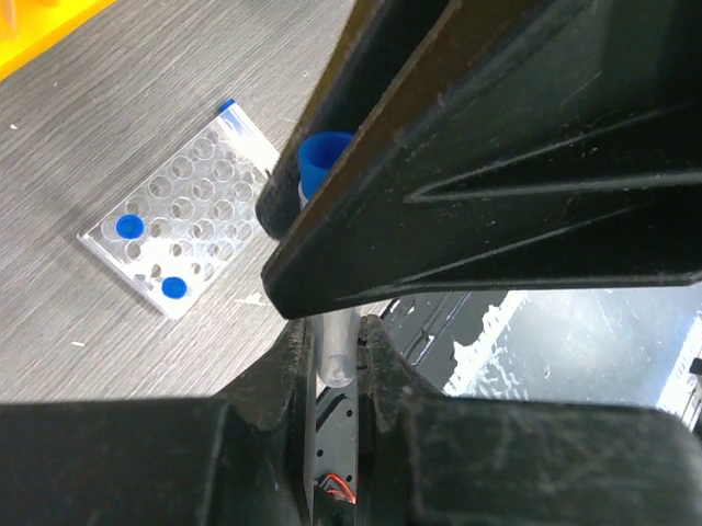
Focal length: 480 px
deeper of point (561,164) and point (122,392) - point (122,392)
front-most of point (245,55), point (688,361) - point (245,55)
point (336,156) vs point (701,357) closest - point (336,156)
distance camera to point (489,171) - 7.4 cm
